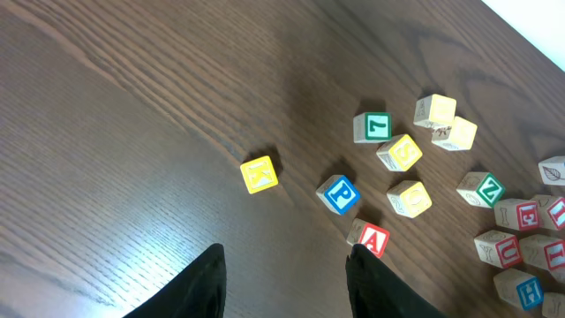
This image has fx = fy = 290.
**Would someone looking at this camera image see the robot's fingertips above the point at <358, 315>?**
yes

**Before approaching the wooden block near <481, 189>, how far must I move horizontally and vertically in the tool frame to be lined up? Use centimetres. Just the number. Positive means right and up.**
[22.3, -9.9]

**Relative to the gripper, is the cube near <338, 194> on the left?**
no

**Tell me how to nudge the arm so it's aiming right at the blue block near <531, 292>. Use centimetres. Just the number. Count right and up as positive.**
[28.4, -20.9]

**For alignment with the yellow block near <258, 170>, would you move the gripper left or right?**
left

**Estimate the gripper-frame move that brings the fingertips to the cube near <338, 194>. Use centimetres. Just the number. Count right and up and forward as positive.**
[5.6, -8.9, 17.7]

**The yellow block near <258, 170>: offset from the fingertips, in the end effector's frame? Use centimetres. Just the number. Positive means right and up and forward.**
[-2.5, -6.1, 17.6]

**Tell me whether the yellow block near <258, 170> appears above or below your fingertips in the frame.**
above

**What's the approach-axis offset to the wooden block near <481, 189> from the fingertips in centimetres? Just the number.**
20.3

